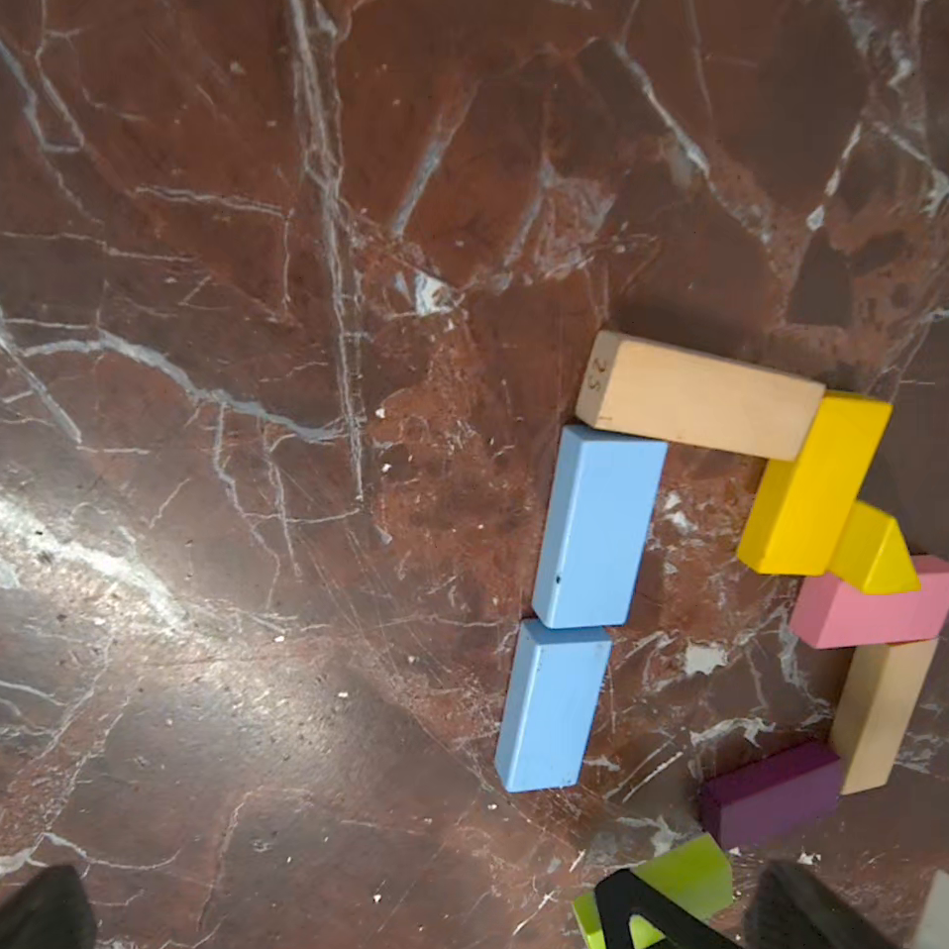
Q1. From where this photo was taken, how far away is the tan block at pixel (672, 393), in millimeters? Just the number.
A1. 195

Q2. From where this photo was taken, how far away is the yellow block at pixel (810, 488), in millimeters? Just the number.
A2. 223

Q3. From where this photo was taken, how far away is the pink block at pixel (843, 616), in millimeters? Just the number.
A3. 250

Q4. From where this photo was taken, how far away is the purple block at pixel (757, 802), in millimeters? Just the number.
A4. 284

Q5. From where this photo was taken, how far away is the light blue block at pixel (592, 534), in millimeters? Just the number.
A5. 208

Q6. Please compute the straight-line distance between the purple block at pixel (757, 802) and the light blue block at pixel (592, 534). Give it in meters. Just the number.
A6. 0.160

